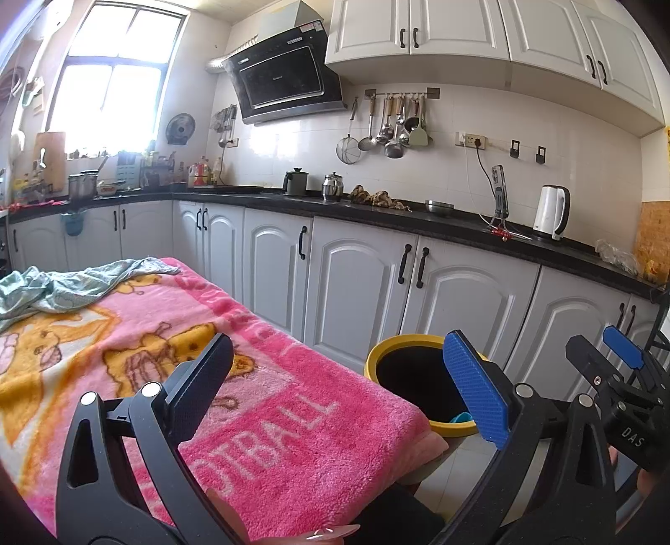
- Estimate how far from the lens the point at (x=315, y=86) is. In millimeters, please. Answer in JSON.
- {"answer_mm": 1273}
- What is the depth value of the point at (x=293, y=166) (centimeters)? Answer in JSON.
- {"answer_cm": 163.1}
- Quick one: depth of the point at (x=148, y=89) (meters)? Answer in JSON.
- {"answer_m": 1.376}
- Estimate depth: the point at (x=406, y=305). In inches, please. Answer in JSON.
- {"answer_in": 32.3}
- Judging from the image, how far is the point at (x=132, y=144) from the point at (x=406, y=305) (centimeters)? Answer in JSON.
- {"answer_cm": 231.9}
